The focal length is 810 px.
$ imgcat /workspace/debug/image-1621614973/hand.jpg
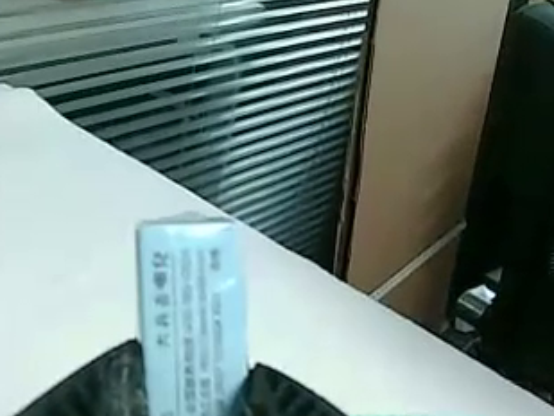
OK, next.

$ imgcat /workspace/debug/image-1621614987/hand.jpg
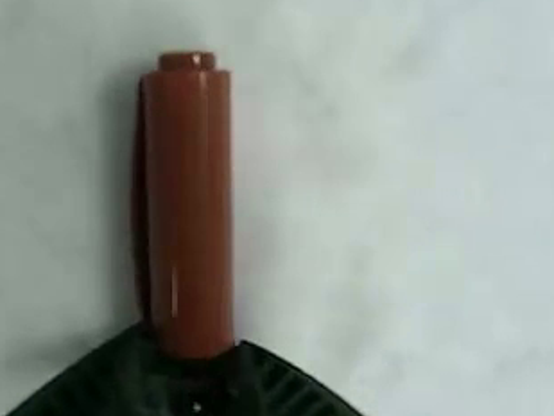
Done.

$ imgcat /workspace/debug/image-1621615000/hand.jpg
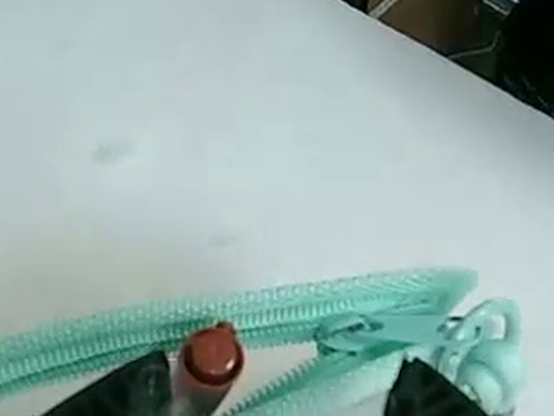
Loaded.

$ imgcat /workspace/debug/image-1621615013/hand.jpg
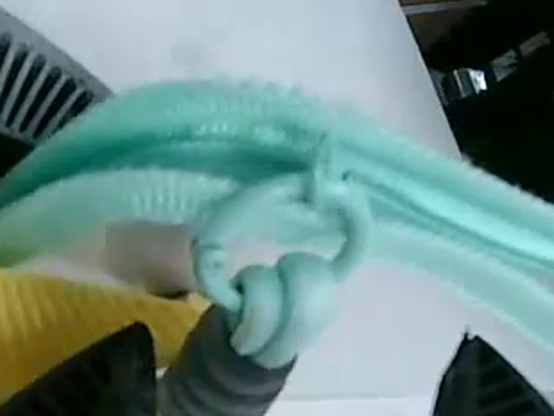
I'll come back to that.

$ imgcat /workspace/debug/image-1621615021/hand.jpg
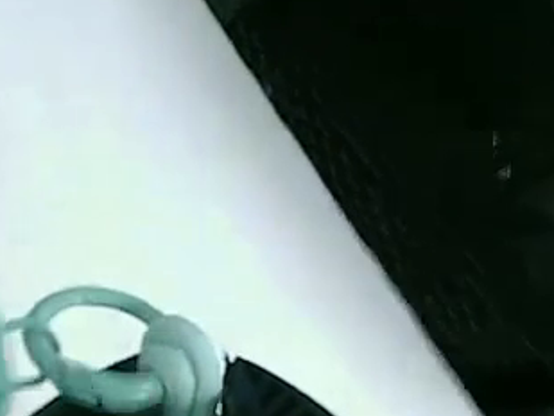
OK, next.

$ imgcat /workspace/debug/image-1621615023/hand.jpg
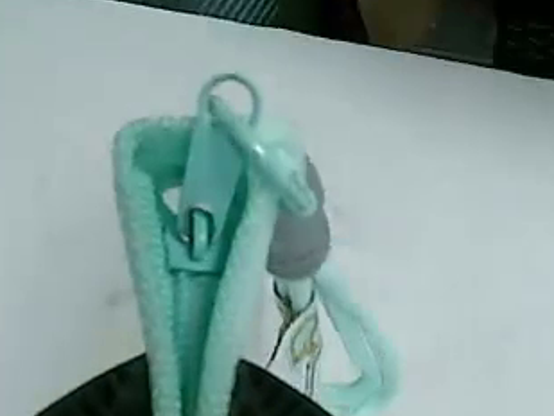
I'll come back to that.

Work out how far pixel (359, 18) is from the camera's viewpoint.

About 47.7 in.

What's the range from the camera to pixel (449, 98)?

About 18.3 in.

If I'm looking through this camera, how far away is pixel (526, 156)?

About 17.0 in.

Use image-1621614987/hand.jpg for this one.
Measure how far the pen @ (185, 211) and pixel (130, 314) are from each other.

About 0.9 in.

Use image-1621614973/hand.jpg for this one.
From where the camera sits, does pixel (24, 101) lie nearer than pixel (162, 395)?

No.

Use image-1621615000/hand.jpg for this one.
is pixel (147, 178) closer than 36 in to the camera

Yes.

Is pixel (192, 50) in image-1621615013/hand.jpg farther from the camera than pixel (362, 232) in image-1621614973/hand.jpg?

No.

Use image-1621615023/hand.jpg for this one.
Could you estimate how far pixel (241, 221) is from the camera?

About 5.5 in.

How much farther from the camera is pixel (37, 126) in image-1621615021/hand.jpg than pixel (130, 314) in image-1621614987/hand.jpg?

9.2 in.

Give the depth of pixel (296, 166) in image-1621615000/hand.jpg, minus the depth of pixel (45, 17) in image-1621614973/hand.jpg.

-12.2 in.

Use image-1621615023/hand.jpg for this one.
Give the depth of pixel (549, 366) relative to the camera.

About 14.4 in.

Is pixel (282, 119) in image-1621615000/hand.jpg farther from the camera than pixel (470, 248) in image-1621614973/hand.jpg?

No.

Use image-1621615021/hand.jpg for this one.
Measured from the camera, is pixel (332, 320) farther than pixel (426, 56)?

No.

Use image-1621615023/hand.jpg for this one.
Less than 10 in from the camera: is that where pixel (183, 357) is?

Yes.

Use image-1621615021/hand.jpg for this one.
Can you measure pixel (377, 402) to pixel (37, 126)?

About 8.7 in.

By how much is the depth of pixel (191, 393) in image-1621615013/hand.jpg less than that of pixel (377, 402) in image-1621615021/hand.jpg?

11.5 in.

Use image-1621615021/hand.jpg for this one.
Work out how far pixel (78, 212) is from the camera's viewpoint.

About 14.0 in.

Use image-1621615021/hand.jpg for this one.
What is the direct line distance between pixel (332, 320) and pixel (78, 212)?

About 5.8 in.

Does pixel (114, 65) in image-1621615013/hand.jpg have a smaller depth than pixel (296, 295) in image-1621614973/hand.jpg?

Yes.

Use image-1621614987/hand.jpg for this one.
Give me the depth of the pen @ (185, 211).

About 4.4 in.

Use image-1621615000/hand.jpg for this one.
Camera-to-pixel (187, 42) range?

About 20.4 in.

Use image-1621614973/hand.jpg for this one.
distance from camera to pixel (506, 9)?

About 52.4 in.

